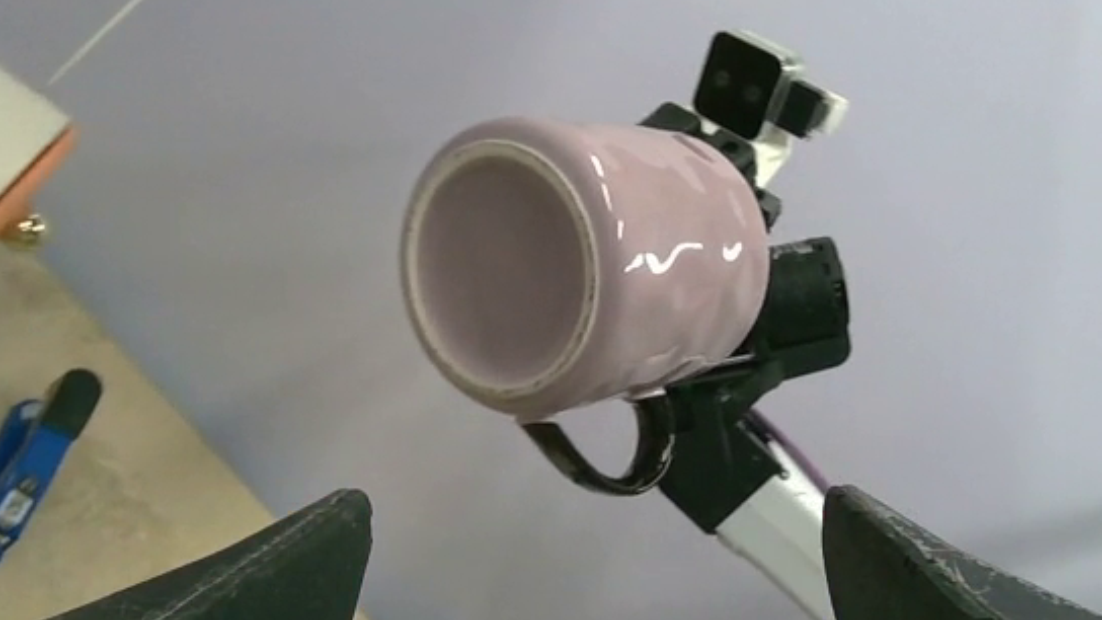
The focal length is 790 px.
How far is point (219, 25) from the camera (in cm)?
69.2
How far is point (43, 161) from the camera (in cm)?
35.5
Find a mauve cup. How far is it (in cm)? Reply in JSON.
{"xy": [584, 262], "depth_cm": 19.9}
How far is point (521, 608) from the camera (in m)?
0.817
